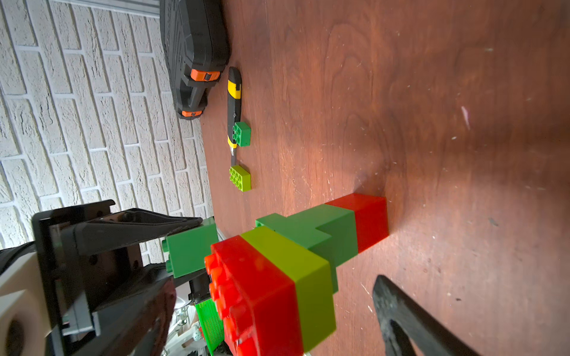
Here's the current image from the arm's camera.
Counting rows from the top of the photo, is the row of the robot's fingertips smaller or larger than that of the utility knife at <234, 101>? larger
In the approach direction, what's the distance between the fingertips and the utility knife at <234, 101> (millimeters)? 309 millimeters
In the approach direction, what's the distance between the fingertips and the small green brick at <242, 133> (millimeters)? 274 millimeters
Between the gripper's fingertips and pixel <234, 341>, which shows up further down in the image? pixel <234, 341>
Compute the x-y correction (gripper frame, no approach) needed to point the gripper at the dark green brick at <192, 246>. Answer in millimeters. 63 millimeters to the left / 24 millimeters down
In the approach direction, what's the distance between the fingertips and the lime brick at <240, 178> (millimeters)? 281 millimeters
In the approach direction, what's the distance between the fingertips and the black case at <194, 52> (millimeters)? 322 millimeters
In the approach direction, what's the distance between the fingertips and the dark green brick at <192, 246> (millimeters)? 48 millimeters
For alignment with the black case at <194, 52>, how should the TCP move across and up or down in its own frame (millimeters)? 138 millimeters to the left / 109 millimeters up
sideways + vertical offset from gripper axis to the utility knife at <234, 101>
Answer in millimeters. 74 millimeters to the left / 37 millimeters up
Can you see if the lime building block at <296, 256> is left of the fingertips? nope
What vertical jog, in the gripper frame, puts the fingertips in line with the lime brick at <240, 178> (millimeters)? 92 millimeters down
